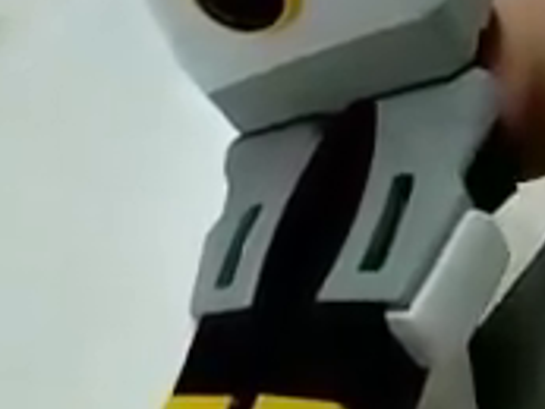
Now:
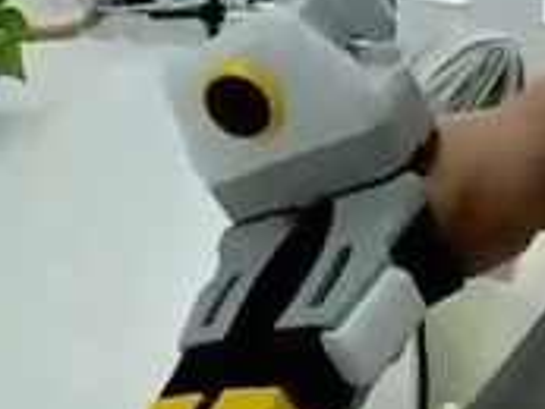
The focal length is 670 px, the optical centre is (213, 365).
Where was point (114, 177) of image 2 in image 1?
[75, 69]
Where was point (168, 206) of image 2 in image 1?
[136, 89]
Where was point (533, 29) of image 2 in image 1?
out of view
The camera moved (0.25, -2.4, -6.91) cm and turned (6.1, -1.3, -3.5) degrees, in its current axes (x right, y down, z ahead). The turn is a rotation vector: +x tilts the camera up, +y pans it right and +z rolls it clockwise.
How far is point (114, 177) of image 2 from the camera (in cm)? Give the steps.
Same point in image 1: (75, 69)
Lens distortion: too large to triangulate
Estimated depth: about 64.6 cm
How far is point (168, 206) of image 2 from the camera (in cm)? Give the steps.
Same point in image 1: (136, 89)
Lens distortion: too large to triangulate
Estimated depth: about 58.0 cm
